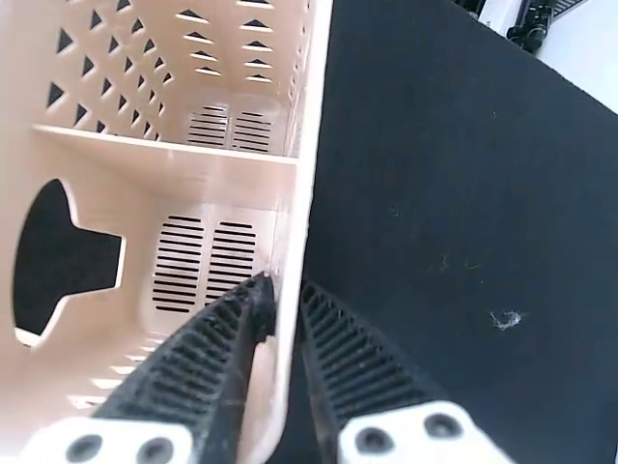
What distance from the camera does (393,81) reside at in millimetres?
279

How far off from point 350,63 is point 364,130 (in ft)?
0.140

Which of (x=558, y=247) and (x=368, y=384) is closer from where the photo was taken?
(x=368, y=384)

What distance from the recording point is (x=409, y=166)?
279mm

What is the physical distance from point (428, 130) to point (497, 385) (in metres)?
0.171

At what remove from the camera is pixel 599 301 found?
1.007ft

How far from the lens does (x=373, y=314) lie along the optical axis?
10.59 inches

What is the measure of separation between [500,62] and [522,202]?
0.096 m

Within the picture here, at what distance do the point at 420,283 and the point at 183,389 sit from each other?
0.215 metres

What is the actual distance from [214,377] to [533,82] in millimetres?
304

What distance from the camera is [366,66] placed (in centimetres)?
27.5

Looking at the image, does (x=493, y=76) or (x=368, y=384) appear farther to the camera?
(x=493, y=76)

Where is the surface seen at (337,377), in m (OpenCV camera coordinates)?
(0.007, 0.032, 0.093)

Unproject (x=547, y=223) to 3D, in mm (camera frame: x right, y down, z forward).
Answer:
(166, -1, 300)

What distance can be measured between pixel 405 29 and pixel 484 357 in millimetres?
217

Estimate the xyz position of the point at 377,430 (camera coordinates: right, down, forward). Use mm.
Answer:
(13, 36, 77)

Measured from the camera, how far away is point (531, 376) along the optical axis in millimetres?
292

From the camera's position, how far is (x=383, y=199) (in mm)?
273

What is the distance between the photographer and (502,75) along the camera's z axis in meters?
0.298

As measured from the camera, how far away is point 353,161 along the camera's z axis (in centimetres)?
27.0
